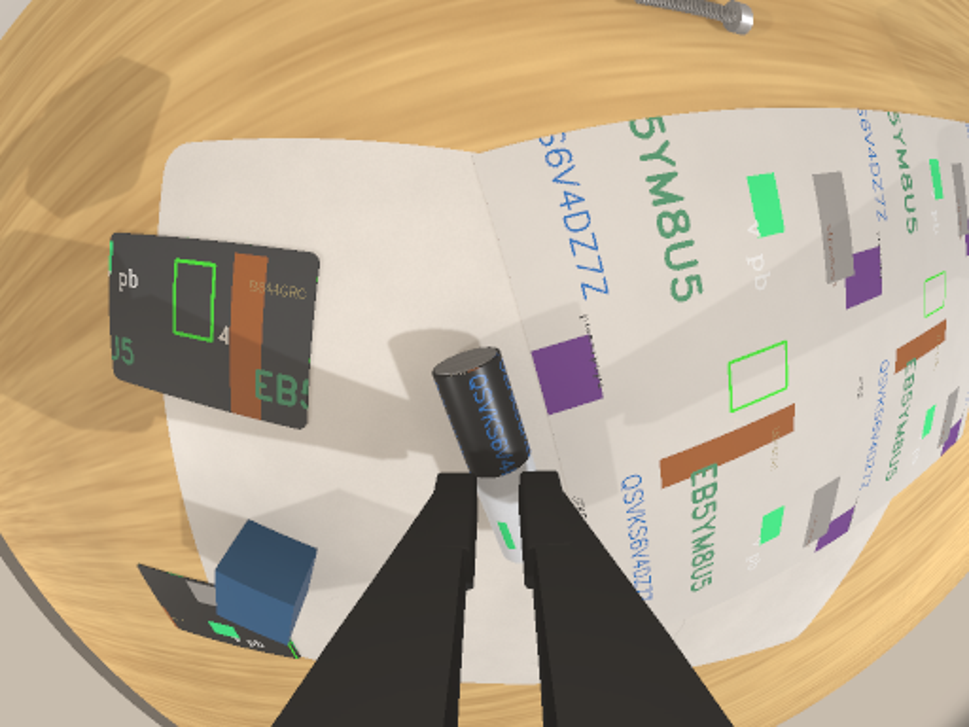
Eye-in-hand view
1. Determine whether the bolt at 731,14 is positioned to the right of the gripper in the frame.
Yes
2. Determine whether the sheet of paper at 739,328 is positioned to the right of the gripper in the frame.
Yes
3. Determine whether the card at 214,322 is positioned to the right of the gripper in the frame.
No
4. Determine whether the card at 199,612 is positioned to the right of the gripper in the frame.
No
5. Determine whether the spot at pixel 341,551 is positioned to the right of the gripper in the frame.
No
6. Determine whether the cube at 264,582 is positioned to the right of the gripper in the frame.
No
